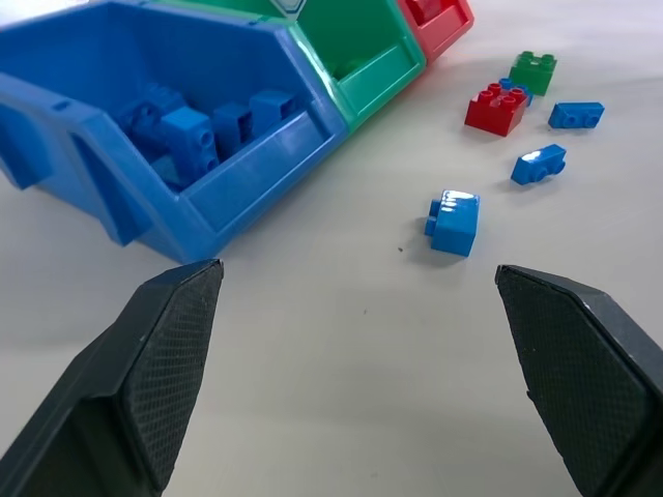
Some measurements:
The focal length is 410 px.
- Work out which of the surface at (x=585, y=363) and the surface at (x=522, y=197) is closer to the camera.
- the surface at (x=585, y=363)
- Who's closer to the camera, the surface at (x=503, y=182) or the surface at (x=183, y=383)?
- the surface at (x=183, y=383)
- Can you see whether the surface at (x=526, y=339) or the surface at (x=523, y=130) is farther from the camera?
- the surface at (x=523, y=130)
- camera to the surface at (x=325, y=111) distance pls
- roughly 0.218m
